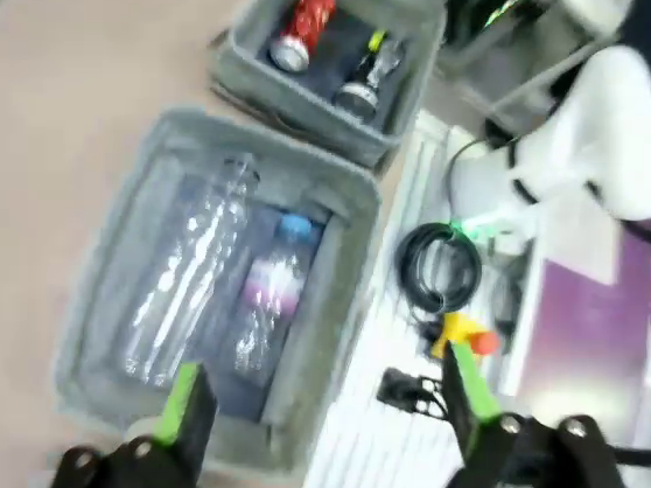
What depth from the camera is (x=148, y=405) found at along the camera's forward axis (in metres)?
0.340

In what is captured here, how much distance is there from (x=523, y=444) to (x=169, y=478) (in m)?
0.082

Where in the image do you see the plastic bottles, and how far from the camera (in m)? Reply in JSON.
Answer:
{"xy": [273, 287], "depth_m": 0.389}

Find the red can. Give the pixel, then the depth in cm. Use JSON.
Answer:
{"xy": [301, 26], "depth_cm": 46.6}

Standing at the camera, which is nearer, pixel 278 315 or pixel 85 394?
pixel 85 394

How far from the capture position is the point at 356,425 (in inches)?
23.28

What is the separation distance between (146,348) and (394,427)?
41.9 cm

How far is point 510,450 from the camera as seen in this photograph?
0.082 meters

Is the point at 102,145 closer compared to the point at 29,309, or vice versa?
the point at 29,309

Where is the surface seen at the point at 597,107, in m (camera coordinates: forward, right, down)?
(0.455, 0.358, -0.179)

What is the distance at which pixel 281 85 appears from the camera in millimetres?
400

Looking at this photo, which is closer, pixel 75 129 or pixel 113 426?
pixel 113 426

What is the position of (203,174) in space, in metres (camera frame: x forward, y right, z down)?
(0.423, -0.126, -0.072)

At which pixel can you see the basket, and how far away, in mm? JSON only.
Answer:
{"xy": [285, 95], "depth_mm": 412}

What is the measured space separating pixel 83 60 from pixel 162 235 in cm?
23.5

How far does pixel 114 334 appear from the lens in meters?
0.354

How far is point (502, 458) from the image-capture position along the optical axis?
80 millimetres

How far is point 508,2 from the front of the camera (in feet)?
4.550

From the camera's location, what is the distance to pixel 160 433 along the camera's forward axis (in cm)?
9.6

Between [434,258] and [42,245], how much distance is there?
56.5 cm
